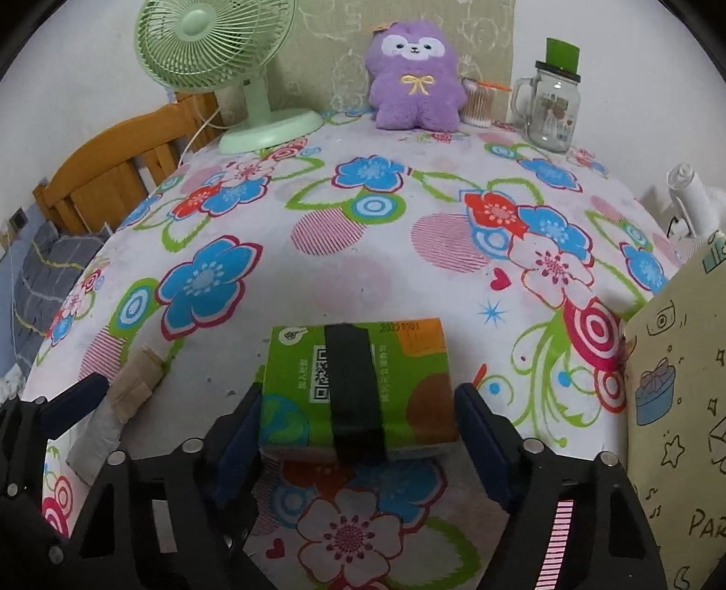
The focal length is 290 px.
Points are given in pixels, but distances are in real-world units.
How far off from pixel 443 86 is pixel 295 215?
0.29 metres

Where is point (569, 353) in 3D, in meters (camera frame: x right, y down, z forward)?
(0.114, 0.030, 0.126)

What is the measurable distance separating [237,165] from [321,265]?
0.24 m

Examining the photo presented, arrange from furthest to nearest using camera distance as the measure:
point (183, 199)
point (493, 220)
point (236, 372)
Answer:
point (183, 199)
point (493, 220)
point (236, 372)

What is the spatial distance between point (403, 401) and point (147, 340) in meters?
0.17

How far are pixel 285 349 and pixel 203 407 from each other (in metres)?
0.06

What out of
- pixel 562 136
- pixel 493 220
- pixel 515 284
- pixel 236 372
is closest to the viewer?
pixel 236 372

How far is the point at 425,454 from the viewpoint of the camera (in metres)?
0.10

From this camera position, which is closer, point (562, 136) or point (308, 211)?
point (308, 211)

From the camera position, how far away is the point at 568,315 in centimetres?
14.2

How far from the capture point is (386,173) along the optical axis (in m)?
0.26

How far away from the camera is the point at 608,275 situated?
162 millimetres

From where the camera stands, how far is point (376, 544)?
0.260ft

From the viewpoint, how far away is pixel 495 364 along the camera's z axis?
12.7cm

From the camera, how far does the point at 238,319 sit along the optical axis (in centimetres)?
15.5

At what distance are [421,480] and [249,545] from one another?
0.08 metres

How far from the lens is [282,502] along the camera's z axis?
0.301ft

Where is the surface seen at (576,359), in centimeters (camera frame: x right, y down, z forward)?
(11.7, 3.3, 12.3)

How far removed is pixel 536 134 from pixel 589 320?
34.3 centimetres

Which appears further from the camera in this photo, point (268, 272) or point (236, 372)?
point (268, 272)

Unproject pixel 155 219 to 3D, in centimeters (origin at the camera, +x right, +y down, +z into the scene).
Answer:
(-23.3, -8.9, 25.5)

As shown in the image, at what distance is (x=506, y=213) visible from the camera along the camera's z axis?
0.21 m

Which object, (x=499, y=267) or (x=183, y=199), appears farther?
(x=183, y=199)
